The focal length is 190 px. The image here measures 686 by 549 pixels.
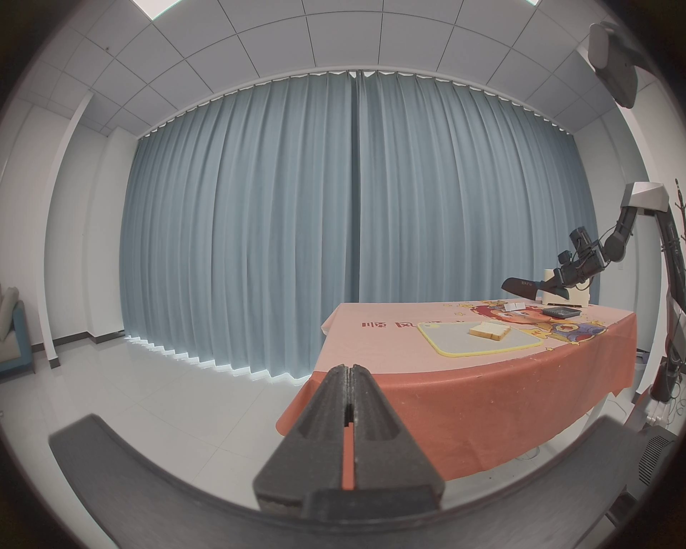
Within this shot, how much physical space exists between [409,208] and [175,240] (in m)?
2.117

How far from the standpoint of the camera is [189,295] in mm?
1407

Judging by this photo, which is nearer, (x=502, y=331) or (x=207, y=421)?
(x=502, y=331)

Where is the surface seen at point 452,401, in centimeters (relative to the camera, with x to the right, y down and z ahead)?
(15.5, 18.2, 20.5)

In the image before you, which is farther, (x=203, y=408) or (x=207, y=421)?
(x=203, y=408)

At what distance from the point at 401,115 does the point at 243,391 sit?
2578mm

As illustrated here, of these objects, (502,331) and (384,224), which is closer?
(502,331)

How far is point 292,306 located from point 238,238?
70.3 cm

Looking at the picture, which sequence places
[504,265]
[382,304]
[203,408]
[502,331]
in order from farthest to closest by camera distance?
1. [504,265]
2. [203,408]
3. [382,304]
4. [502,331]

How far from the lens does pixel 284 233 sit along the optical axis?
135.0 cm

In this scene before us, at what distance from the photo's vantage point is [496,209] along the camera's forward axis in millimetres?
1230

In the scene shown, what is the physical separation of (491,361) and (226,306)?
1.667m

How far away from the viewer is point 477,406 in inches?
7.95

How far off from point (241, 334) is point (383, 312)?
1315 mm

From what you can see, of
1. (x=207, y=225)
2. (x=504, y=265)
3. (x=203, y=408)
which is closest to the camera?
(x=203, y=408)

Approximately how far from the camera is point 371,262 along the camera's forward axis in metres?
1.284

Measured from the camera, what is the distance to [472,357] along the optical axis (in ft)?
0.855

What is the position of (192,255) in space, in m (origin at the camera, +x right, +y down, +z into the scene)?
(-1.350, -0.159, 1.393)

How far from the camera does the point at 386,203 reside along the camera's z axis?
4.156 ft

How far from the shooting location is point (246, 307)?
1.361 m

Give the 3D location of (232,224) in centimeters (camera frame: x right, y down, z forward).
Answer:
(-89.9, -39.1, 136.4)

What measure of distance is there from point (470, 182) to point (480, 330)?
144.3 cm

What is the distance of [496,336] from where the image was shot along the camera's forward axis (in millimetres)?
309
